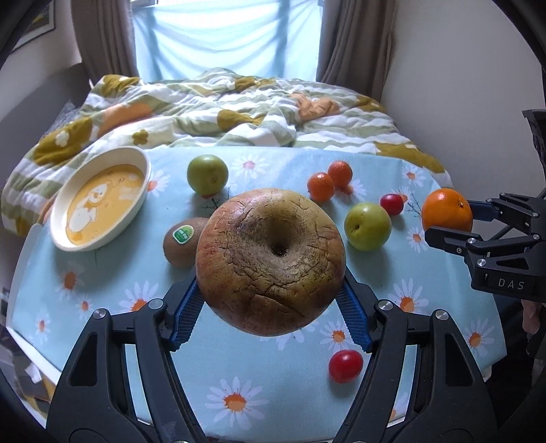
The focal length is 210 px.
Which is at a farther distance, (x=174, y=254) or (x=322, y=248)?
(x=174, y=254)

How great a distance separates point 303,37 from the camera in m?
1.055

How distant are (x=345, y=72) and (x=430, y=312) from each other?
1.390 m

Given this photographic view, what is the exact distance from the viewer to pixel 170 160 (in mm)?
311

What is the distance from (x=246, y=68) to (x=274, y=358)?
1550 millimetres

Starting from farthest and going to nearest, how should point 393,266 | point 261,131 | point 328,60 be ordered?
point 328,60, point 261,131, point 393,266

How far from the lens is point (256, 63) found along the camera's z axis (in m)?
1.199

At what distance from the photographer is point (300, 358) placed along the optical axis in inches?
6.01

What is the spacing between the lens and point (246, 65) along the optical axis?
1.207 m

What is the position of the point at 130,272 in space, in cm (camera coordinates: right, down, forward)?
(-15.9, 7.3, 19.1)

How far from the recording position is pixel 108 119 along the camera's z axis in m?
0.618

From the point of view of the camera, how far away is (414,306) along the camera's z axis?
0.179m

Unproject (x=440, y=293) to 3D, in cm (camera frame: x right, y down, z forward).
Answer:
(21.2, 10.7, 18.5)

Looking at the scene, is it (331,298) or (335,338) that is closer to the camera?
(331,298)

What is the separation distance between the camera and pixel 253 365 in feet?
0.483

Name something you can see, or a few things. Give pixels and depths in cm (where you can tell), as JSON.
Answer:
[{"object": "white oval dish", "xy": [85, 246]}, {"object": "rumpled quilt", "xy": [239, 112]}, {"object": "large cracked brownish apple", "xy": [270, 259], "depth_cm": 7.8}, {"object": "daisy-print table", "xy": [137, 273], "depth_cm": 19.3}]

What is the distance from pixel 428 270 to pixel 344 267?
0.214m

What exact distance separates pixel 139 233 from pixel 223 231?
20.6 cm
